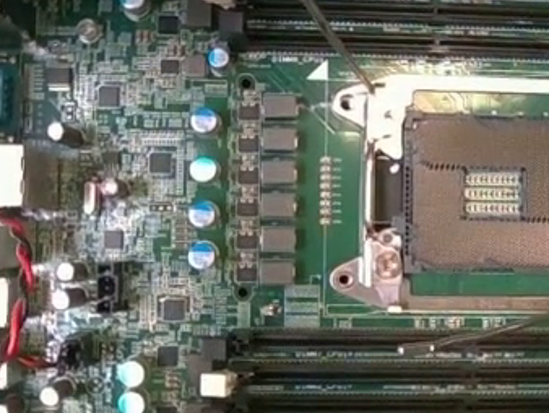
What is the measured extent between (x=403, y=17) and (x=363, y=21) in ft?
0.043

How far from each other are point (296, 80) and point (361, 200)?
0.145ft

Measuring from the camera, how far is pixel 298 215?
0.205m

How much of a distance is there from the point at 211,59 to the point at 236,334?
84 mm

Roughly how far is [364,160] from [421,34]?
0.044 metres

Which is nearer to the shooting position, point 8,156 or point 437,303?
point 8,156

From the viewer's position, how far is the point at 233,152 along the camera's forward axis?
8.13 inches

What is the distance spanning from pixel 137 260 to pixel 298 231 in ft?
0.170

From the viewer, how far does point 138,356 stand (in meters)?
0.203

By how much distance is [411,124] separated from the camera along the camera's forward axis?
0.203m

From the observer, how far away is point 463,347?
201mm

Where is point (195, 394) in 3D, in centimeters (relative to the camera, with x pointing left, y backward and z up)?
(2.5, -20.3, -5.9)

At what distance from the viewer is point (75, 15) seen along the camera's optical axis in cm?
21.0

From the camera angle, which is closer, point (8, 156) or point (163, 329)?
point (8, 156)

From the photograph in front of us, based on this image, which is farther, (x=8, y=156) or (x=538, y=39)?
(x=538, y=39)

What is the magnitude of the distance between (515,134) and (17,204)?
15.2 centimetres

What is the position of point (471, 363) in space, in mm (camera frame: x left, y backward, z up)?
(-64, -201, -50)

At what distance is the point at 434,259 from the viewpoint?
0.202 metres

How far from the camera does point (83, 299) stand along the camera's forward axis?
202 millimetres

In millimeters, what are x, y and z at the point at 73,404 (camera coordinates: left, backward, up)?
(63, -205, -62)

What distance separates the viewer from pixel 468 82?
0.206m
